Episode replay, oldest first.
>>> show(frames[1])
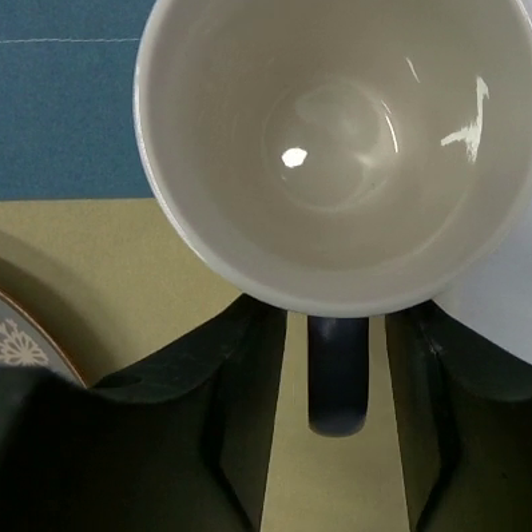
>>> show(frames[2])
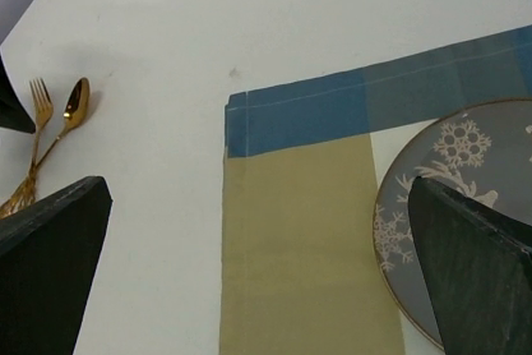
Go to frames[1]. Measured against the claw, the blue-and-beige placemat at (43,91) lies left.
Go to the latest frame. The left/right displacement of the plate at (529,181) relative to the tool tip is 8.1 in to the right.
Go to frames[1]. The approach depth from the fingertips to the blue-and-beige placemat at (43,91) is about 3.0 in.
